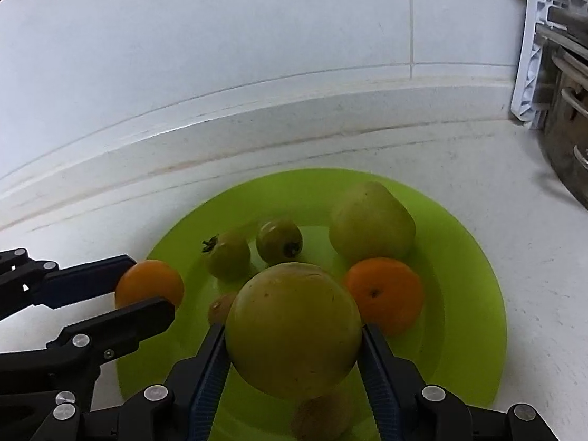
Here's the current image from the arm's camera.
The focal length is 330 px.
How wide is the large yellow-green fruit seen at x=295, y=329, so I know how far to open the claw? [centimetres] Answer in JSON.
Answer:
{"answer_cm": 4.4}
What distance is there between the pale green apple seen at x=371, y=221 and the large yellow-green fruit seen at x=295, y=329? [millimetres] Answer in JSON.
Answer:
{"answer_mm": 91}
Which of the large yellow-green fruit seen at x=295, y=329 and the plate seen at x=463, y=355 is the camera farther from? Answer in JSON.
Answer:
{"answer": "plate"}
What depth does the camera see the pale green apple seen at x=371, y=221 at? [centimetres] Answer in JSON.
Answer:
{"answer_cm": 16.6}
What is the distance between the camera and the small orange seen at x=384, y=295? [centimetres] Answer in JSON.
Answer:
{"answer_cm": 14.3}
